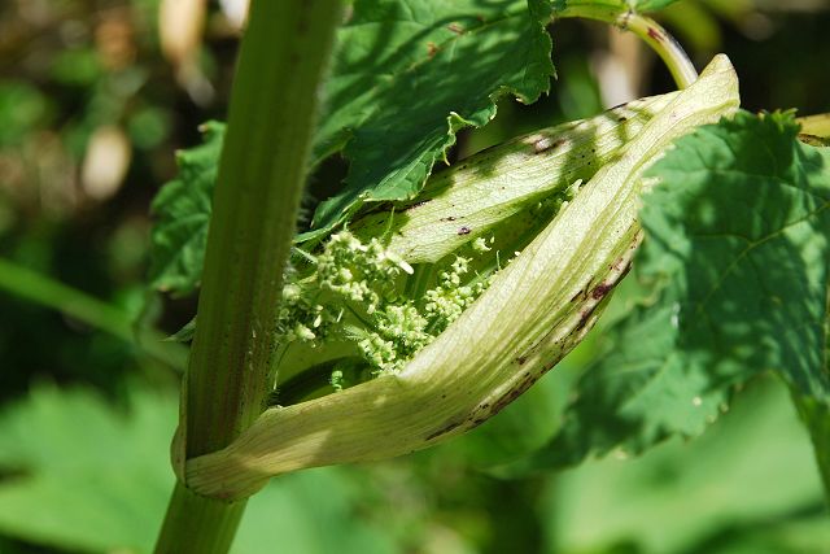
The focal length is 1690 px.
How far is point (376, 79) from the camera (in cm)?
30.6
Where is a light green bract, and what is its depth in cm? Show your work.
Pixel: (467, 344)
Endpoints: (214, 496), (735, 107)
Size in the image = sqrt((735 - 214)^2 + (496 - 107)^2) = 650 px
Physical size: about 10.0 cm
Distance from the camera = focal length * physical size / size in the image = 1690 * 10.0 / 650 = 26.0 cm
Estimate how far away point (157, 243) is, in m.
0.343
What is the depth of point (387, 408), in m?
0.255
